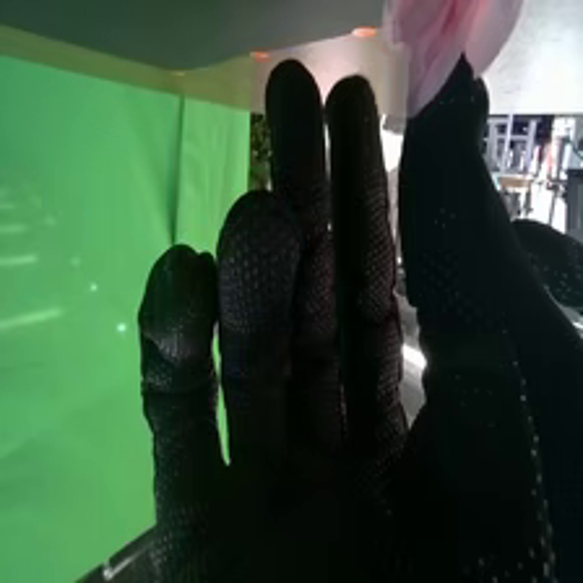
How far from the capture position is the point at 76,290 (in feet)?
3.171

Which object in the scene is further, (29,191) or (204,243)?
(204,243)

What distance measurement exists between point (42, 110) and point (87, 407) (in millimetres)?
562

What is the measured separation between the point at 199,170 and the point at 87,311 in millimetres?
493

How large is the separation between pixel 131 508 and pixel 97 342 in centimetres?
44.5

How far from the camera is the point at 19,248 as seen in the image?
0.859 m

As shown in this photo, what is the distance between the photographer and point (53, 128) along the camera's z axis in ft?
2.851

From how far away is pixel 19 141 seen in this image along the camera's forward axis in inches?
32.60

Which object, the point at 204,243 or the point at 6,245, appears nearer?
the point at 6,245

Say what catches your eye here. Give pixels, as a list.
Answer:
- pink flower [448, 24]

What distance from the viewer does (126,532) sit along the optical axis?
47.70 inches

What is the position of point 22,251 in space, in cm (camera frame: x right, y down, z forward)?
(-80.5, -6.4, 86.3)

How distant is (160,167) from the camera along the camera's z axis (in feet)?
3.634

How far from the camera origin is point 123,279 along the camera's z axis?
1.064 metres

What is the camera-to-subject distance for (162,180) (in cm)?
111.9

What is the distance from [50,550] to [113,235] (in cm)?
68.2

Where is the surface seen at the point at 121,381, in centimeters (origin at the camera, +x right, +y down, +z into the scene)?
(-65.4, 19.5, 110.3)
